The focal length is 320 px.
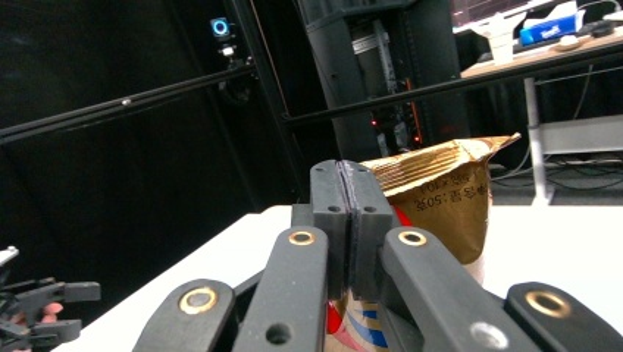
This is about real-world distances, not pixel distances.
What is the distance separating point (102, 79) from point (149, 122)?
0.21 meters

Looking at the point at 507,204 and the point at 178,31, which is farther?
the point at 507,204

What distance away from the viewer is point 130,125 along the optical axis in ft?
4.00

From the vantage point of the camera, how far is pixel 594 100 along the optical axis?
1.36 m

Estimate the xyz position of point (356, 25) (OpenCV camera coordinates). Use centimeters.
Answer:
(25.3, -83.8, 177.3)

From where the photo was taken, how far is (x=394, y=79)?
1943 mm

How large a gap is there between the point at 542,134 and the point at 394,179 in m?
1.61

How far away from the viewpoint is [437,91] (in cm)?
104.6

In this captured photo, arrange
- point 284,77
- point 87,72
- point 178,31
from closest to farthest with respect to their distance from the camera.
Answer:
1. point 87,72
2. point 178,31
3. point 284,77

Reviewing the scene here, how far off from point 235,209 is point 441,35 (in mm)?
1256

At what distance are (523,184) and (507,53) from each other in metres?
0.98

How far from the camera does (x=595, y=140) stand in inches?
51.49

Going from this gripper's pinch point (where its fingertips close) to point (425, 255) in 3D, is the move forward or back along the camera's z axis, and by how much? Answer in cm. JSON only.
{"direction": "back", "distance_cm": 4.7}

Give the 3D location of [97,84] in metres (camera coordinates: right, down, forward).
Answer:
(-0.751, -0.323, 1.117)

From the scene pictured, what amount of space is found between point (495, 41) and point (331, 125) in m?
0.71

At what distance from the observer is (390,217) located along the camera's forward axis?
3.19 inches

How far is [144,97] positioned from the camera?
115.2 cm

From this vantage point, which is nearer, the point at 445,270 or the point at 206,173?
the point at 445,270

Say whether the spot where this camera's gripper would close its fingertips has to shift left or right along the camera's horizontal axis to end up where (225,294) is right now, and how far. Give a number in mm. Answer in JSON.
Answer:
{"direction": "left", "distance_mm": 24}

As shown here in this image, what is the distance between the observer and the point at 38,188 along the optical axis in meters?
1.01

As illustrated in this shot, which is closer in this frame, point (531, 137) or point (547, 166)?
point (531, 137)

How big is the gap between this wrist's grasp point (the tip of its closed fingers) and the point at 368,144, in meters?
1.59

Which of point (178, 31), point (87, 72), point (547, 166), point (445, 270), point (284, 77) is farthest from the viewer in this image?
point (547, 166)

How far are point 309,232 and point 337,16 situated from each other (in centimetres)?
157.1

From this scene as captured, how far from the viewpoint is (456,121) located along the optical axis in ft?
5.18

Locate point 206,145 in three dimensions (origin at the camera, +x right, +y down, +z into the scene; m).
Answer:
(-0.474, -0.136, 1.449)

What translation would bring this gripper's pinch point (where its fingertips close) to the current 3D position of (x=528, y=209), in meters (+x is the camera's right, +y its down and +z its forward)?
(0.292, 0.040, 0.327)
